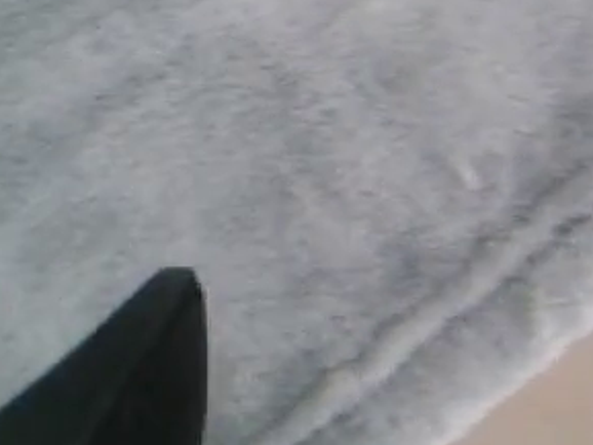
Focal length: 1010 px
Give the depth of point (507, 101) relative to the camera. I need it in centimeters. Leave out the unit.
16.8

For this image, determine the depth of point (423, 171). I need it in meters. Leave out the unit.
0.173

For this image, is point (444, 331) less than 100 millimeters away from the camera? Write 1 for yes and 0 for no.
0

